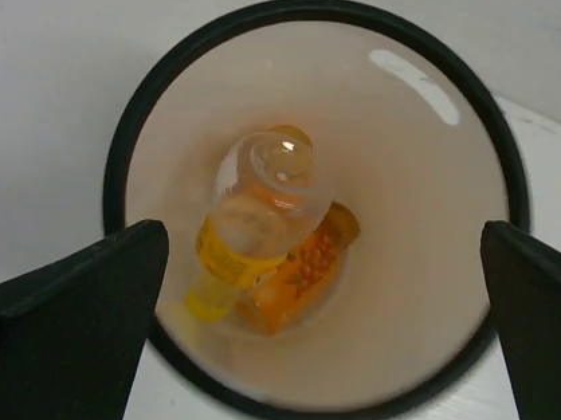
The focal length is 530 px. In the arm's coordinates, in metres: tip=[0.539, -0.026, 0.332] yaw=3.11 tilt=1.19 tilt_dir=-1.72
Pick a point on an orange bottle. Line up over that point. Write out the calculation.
Orange bottle: at (302, 281)
Where the gripper would land: (258, 275)
Offset right in the picture: about 0.027 m
Offset up in the picture: about 0.000 m
Picture right, in the arm's axes = (cos(yaw), sin(yaw)) = (cos(3.11), sin(3.11)) = (-1.000, 0.032)
Picture up, in the arm's axes = (-sin(yaw), cos(yaw)) = (-0.032, -1.000)
Move = offset right * picture right + offset up * picture up = 0.027 * (-1.000, 0.032) + 0.000 * (-0.032, -1.000) = (-0.027, 0.001) m
Goal = tip + move = (0.539, -0.026) + (-0.027, 0.001) = (0.512, -0.025) m
Distance to move = sqrt((-0.027)^2 + 0.001^2) = 0.027 m
Already lined up (within 0.02 m)? 0.027 >= 0.02, so no
